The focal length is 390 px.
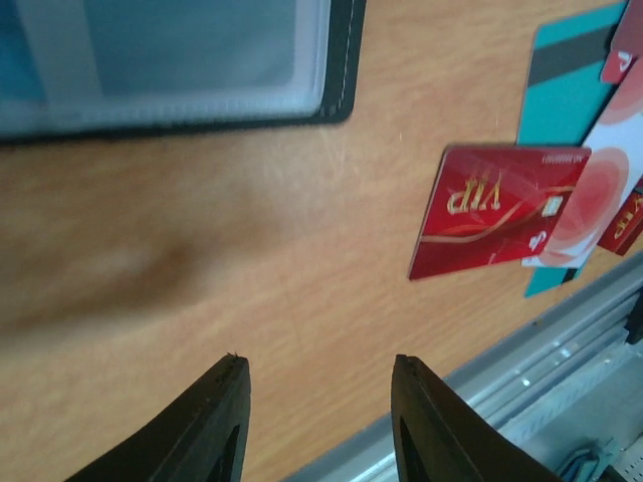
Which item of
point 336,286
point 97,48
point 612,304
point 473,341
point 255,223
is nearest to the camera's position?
point 97,48

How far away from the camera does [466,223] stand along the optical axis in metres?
0.15

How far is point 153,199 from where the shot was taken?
8.9 centimetres

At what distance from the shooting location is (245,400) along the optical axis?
96mm

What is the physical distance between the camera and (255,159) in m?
0.10

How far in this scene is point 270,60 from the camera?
0.261 ft

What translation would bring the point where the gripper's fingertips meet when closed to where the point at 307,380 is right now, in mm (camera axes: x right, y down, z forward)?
(-5, 21, 57)

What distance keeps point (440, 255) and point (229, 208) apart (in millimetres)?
90

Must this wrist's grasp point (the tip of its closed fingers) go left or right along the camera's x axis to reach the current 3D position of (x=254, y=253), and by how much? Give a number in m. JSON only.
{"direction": "left", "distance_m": 0.019}

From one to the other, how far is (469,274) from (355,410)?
8.1 cm

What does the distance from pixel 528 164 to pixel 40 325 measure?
16.5 cm

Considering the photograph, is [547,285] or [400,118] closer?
[400,118]

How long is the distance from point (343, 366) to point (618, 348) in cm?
31.4

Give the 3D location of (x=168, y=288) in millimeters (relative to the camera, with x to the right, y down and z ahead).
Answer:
(-39, 13, 103)

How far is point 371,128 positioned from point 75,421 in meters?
0.12

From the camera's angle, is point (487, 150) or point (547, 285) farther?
point (547, 285)

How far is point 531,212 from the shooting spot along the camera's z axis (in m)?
0.17

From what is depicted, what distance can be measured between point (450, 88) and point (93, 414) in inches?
5.51

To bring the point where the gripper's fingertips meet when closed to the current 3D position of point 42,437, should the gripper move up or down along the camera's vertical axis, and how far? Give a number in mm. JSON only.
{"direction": "down", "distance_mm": 20}

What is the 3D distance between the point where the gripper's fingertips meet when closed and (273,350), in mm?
42

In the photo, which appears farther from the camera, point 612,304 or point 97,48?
point 612,304

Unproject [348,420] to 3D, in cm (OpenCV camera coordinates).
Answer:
(1.4, 8.5, 18.3)

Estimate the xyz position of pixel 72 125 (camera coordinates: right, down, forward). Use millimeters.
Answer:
(-43, -20, 69)

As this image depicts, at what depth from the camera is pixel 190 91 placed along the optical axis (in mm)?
75

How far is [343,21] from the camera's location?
8.6 cm

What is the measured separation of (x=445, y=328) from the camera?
0.19 meters

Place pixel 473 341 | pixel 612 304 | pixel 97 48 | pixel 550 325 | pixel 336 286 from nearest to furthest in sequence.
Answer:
1. pixel 97 48
2. pixel 336 286
3. pixel 473 341
4. pixel 550 325
5. pixel 612 304
